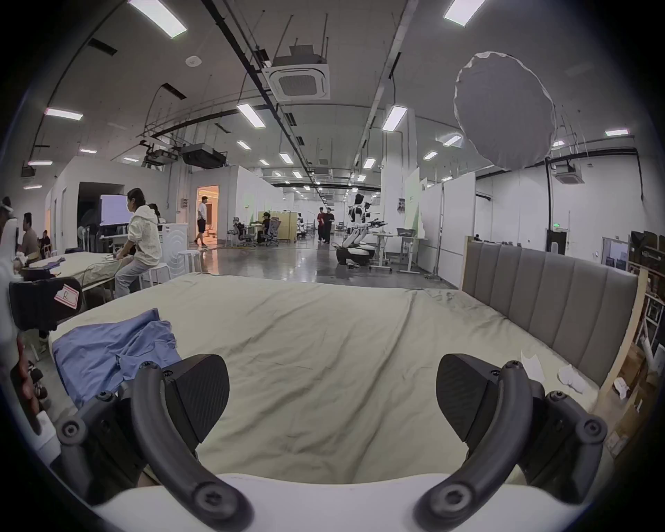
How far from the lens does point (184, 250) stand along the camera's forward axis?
228.3cm

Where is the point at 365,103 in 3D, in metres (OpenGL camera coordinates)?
(1.095, 5.475, -5.102)

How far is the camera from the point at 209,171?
6246 millimetres

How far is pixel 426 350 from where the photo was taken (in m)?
0.529

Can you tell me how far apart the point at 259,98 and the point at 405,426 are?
6.683 meters

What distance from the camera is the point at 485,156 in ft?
3.298

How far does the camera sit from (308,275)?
3348 millimetres

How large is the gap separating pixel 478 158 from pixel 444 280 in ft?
26.968

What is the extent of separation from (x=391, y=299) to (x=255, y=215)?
790.5 centimetres

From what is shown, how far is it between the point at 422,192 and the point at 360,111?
433.3 cm

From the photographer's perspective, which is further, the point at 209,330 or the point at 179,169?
the point at 179,169

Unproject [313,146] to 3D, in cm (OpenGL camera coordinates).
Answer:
(-88.6, 558.9, -806.8)

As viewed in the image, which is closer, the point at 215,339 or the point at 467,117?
the point at 215,339

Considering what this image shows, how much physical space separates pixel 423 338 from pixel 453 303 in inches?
18.91

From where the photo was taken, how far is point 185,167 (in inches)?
225.49

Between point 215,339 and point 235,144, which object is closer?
point 215,339

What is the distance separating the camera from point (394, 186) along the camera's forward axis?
5.824 meters

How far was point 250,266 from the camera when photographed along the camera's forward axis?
3.881 metres

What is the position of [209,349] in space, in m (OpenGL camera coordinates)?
(-0.347, -0.232, -0.452)

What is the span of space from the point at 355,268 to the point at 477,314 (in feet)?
10.777

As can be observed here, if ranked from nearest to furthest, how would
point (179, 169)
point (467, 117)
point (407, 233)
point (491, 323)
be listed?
point (491, 323) < point (467, 117) < point (407, 233) < point (179, 169)

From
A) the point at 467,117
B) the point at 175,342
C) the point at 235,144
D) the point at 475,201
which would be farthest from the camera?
the point at 235,144

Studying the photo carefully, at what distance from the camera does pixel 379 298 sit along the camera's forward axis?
998 millimetres
